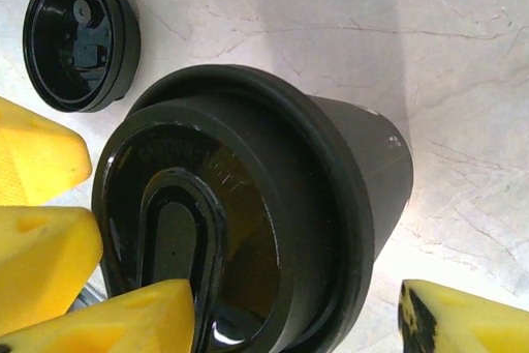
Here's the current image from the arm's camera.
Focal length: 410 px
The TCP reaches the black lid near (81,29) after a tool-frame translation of 145 mm to the left, 23 mm up and 215 mm forward.
